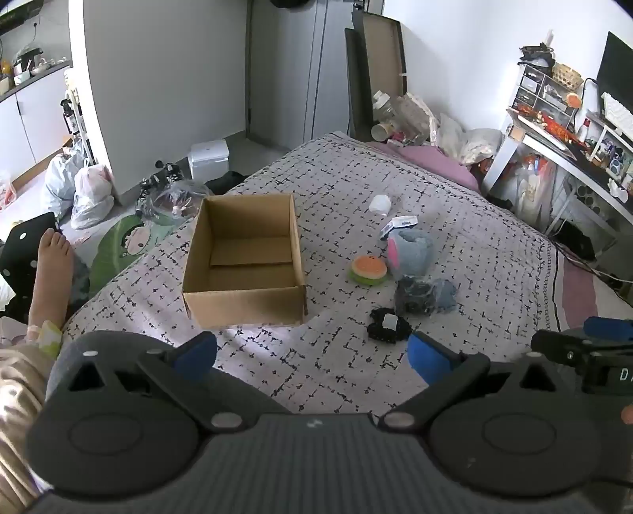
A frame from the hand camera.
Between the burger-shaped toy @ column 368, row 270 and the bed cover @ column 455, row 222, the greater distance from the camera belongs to the bed cover.
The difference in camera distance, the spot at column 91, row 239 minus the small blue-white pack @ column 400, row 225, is 574 mm.
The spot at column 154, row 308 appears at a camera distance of 407 mm.
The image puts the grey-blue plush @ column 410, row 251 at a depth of 446 mm.
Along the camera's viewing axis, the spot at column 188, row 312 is 402 mm out.
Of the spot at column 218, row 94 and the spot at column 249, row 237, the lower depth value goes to the spot at column 249, row 237.
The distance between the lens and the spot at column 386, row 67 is 915 mm.
